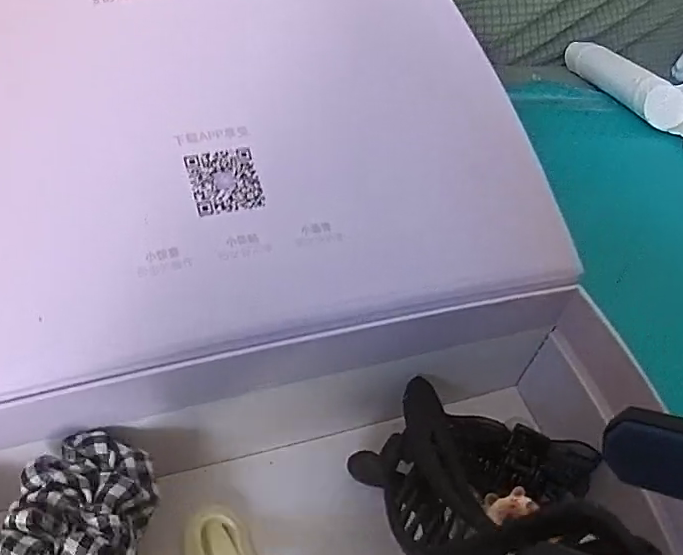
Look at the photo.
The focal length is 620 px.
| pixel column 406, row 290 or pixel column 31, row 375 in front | pixel column 31, row 375 |
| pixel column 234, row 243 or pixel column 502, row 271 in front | pixel column 234, row 243 |
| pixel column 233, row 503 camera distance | 0.177 metres |
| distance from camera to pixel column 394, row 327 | 0.172 metres |
